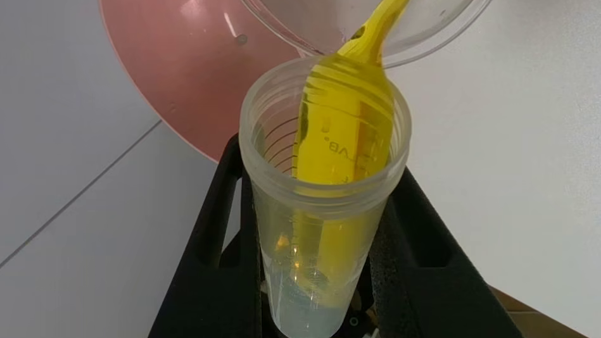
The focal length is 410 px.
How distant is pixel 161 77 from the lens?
0.882 ft

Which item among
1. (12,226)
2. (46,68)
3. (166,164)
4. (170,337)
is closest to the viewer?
(170,337)

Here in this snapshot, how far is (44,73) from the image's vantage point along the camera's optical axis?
0.276m

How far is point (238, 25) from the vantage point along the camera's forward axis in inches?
10.53

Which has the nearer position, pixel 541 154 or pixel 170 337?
pixel 170 337

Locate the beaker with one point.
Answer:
(316, 261)

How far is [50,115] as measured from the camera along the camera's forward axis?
0.968 ft

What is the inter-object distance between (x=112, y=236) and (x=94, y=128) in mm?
138

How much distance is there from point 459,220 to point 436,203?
21mm

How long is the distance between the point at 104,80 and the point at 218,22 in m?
0.128

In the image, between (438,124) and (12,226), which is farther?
(12,226)

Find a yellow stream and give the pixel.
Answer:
(393,8)

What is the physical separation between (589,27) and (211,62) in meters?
0.211

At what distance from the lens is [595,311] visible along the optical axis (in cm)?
30.3

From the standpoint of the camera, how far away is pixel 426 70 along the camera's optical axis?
23.8 centimetres

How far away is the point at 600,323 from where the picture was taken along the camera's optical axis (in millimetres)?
309

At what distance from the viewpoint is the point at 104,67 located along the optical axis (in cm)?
32.1

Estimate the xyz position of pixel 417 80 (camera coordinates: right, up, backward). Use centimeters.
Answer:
(6.9, 5.3, -24.7)

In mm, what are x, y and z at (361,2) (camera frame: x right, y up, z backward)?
(35, 95, -233)
